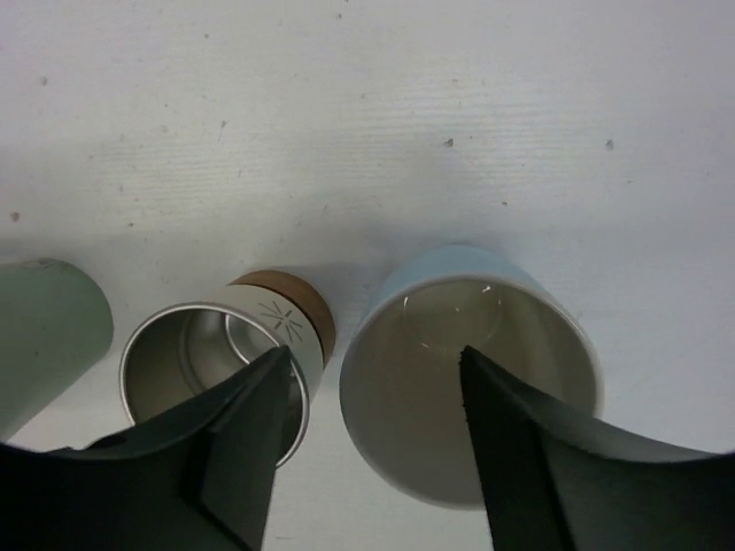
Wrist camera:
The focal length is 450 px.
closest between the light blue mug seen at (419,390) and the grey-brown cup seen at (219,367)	light blue mug
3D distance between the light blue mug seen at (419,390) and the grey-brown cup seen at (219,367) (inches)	4.3
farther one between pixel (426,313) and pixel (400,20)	pixel (426,313)
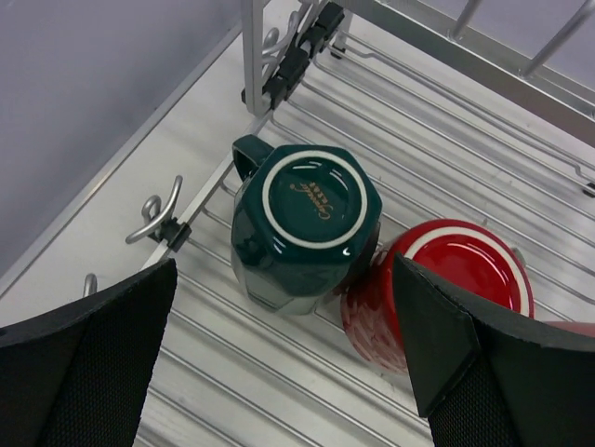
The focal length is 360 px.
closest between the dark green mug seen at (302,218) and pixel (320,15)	dark green mug seen at (302,218)
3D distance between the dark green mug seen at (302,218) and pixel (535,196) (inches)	12.1
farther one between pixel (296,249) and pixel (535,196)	pixel (535,196)
